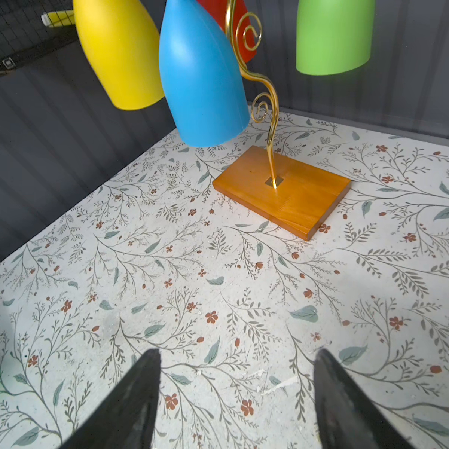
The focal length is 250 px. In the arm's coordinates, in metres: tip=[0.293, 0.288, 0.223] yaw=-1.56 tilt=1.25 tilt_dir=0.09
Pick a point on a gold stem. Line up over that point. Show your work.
Gold stem: at (276, 106)
Going straight down, the gripper lands at: (287, 434)
Gap right in the image ≈ 0.047 m (measured in the arm's xy plane; from this camera angle, the point appears left of the landing spot)
Gap up in the image ≈ 0.323 m
Image right, in the arm's axes = (cos(yaw), sin(yaw)) = (cos(-1.56), sin(-1.56)) = (0.011, -1.000)
Image up, in the arm's axes = (-sin(yaw), cos(yaw)) = (1.000, 0.011)
Move = gap right * image right + gap up * image up = 0.047 * (0.011, -1.000) + 0.323 * (1.000, 0.011) = (0.324, -0.043) m
Goal = tip + move = (0.293, 0.288) + (0.324, -0.043) = (0.617, 0.245) m
Distance to move = sqrt(0.324^2 + (-0.043)^2) = 0.327 m
Lined up to begin with (within 0.02 m)? 0.327 >= 0.02, so no
